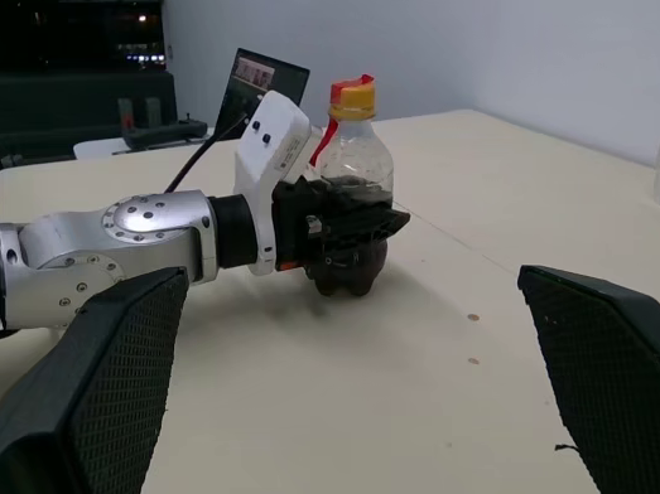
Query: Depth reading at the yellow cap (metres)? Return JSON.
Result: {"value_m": 0.359}
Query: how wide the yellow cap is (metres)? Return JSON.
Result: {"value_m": 0.033}
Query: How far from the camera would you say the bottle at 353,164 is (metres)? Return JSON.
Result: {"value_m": 0.370}
